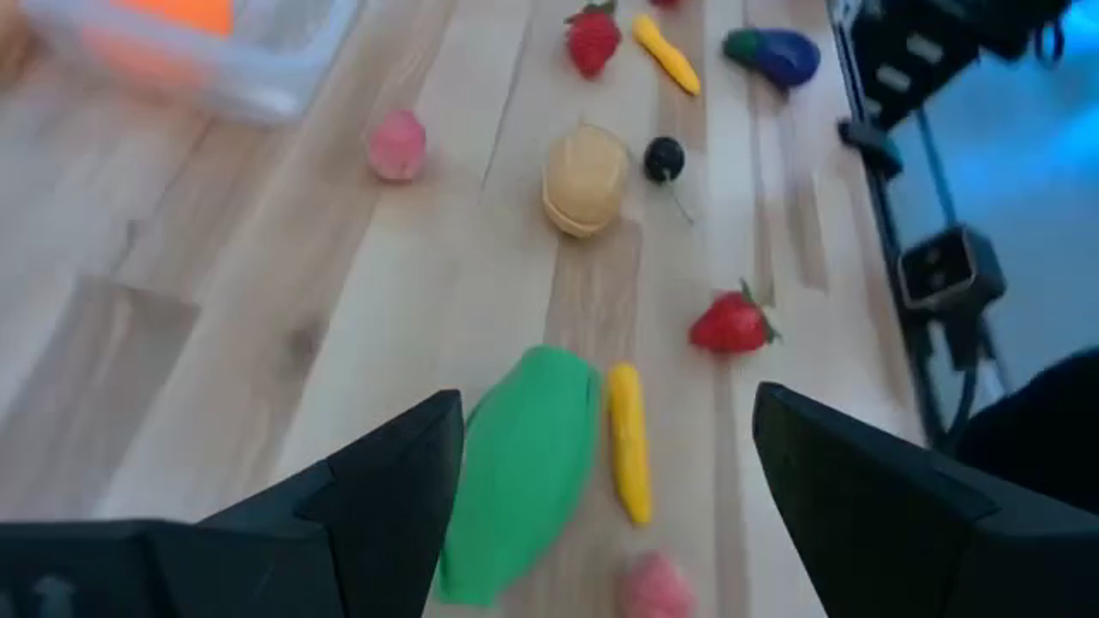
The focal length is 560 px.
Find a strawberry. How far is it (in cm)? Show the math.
Location: (730, 328)
Edges: (700, 346), (760, 309)
Apparent span = sqrt((760 - 700)^2 + (346 - 309)^2) = 70 px
True span ≈ 3.4 cm
Distance from the camera = focal length * true span / apparent span = 560 * 3.4 / 70 = 27.2 cm
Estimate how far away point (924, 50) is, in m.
0.639
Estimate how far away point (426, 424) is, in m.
0.088
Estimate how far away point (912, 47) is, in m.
0.640
